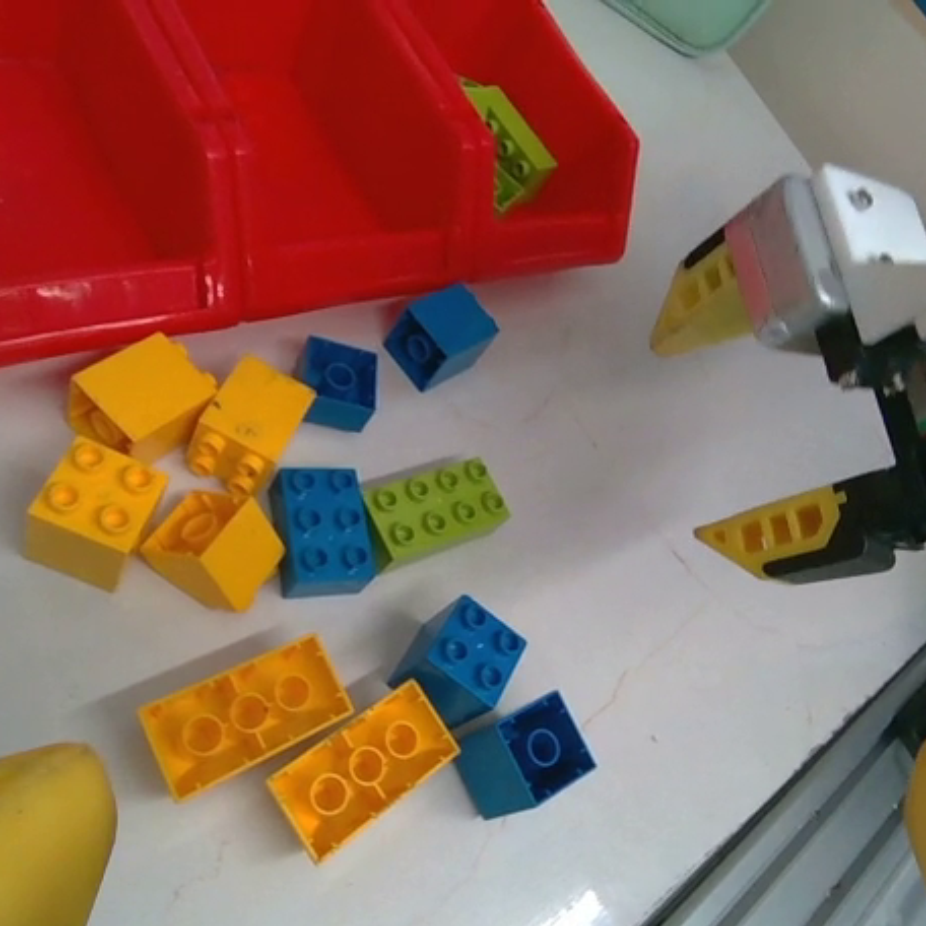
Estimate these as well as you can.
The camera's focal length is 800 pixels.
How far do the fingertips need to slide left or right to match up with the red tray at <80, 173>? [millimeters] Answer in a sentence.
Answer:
Centering the tool tip on the red tray at <80, 173> calls for a sideways translation of 184 mm left.
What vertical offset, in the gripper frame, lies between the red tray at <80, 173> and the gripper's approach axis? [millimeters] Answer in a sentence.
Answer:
On the wrist cam picture, the red tray at <80, 173> is away from where the fingers aim, vertically, by 45 mm up.
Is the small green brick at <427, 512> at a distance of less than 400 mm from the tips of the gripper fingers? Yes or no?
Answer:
yes
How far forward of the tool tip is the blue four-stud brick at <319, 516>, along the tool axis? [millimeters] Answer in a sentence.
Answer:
Ignoring sideways offset, the blue four-stud brick at <319, 516> is ahead of the fingertips along the tool axis by 198 mm.
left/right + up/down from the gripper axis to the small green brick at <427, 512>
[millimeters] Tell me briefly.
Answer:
Go 31 mm left and 81 mm down.
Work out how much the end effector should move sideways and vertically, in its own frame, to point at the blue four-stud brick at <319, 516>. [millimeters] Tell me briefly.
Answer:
The gripper should go 69 mm left and 70 mm down.
